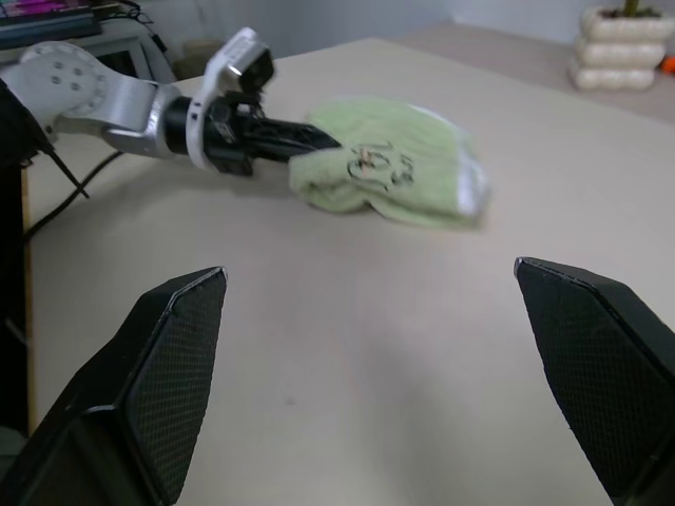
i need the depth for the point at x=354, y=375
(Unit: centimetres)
21.4 cm.
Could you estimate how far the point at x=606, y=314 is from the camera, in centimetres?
Looks like 6.9 cm.
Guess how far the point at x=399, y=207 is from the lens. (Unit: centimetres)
31.5 cm from the camera.
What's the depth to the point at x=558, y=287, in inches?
I'd say 3.3 in.
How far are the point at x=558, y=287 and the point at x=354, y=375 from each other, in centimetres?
Around 14.6 cm.
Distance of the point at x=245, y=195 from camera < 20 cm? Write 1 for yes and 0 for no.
0
